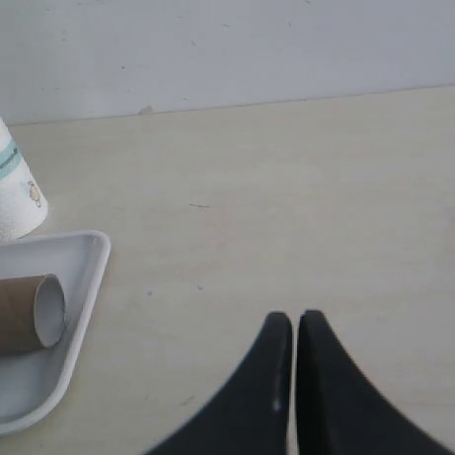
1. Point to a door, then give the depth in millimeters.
I don't see the door anywhere in the frame.
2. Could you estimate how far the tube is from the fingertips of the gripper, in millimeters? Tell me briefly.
270 mm away.
